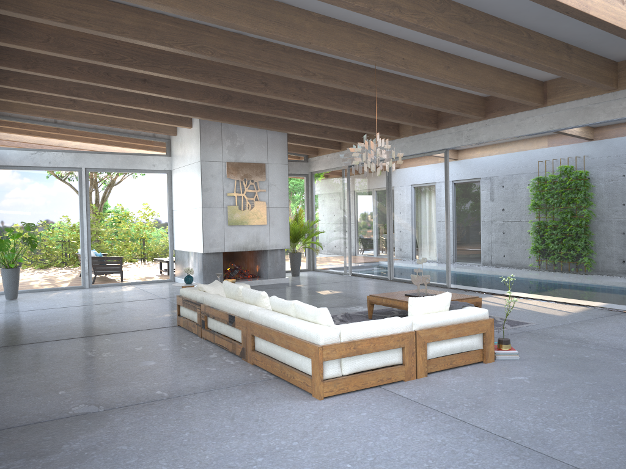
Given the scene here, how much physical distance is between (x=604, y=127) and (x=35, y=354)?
12.1 metres

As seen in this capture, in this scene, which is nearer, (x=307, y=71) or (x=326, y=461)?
(x=326, y=461)

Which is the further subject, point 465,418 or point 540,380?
point 540,380

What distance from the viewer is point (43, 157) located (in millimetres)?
11587

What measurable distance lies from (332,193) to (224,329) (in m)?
8.54

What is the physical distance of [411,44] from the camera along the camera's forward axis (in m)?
7.18

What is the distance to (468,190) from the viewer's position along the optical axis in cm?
1572

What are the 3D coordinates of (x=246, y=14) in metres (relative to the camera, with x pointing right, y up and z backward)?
(-0.74, 2.42, -5.96)

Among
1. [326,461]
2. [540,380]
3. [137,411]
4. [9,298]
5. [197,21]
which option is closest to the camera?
[326,461]

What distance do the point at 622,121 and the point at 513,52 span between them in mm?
6878

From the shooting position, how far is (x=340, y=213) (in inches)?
544

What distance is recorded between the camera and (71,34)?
7224 mm

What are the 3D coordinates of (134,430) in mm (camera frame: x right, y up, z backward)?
(-1212, -1328, -3674)

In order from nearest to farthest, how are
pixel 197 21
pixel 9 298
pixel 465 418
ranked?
pixel 465 418
pixel 197 21
pixel 9 298

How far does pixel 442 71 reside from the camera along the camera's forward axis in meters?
7.47

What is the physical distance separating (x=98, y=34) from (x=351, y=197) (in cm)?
806

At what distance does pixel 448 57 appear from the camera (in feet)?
24.7

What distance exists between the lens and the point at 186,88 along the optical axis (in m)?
9.22

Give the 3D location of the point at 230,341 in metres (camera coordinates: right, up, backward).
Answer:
(-0.88, -1.13, -5.76)

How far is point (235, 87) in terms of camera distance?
843 centimetres

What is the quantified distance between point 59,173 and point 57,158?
33 cm

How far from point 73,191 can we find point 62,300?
9.35 feet

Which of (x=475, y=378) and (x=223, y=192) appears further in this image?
(x=223, y=192)
